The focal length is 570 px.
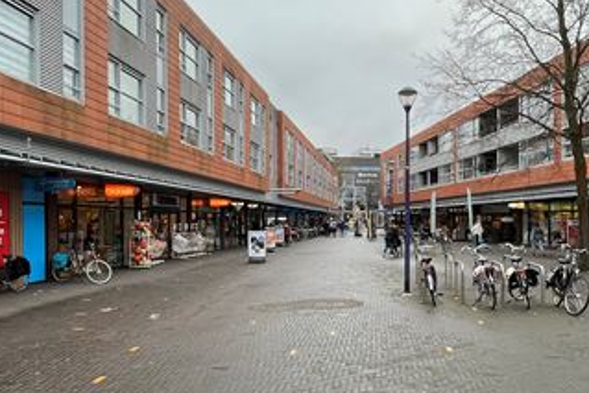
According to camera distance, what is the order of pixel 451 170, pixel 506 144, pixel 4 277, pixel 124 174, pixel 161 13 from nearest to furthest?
pixel 4 277
pixel 124 174
pixel 161 13
pixel 506 144
pixel 451 170

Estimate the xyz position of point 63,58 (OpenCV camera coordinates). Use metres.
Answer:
(-6.83, -4.05, 17.18)

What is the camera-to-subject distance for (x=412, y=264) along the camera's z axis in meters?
24.6

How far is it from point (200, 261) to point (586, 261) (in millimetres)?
17287

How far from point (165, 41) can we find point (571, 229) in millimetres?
26187

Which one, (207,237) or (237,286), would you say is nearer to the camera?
(237,286)

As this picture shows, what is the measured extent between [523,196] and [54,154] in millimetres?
32051

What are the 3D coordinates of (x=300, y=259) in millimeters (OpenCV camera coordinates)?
(304, 3416, 30225)

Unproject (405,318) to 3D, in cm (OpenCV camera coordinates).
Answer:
(216, 240, 1096)

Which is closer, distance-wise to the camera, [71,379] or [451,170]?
[71,379]

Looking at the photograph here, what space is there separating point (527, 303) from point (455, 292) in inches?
119

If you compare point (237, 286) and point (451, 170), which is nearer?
point (237, 286)

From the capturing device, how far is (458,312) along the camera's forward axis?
11679mm

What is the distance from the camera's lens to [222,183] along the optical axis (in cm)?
3350

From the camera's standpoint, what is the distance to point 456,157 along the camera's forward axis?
56.5 meters

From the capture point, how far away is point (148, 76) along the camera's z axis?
77.5 feet

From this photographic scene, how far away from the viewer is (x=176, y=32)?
27.1 m

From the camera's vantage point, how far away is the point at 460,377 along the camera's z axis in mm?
6701

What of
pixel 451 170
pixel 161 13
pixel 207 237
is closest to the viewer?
pixel 161 13

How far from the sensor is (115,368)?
724 cm

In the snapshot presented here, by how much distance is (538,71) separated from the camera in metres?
25.8

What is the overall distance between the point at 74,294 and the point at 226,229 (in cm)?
2762

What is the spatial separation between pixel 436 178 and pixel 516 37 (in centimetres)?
4481
